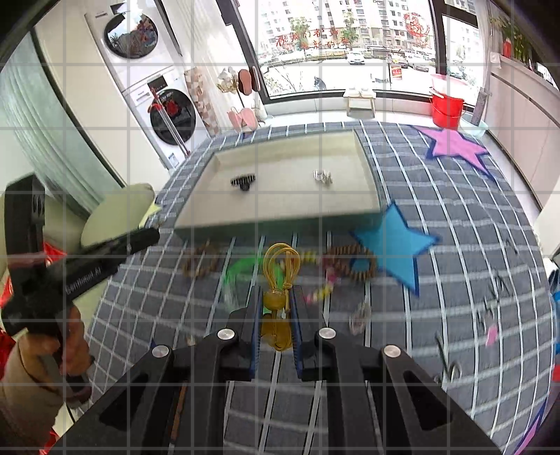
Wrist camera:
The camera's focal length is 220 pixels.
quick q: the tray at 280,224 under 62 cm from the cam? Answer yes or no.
yes
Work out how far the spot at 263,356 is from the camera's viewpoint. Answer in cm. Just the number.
19.3
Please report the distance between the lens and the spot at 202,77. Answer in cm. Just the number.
141.2
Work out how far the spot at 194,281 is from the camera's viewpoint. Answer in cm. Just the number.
27.0
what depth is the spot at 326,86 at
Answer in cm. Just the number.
160.2
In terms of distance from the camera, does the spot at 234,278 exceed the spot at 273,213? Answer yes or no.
no
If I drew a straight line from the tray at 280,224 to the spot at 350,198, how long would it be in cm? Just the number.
10.8
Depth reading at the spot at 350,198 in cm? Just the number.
28.3
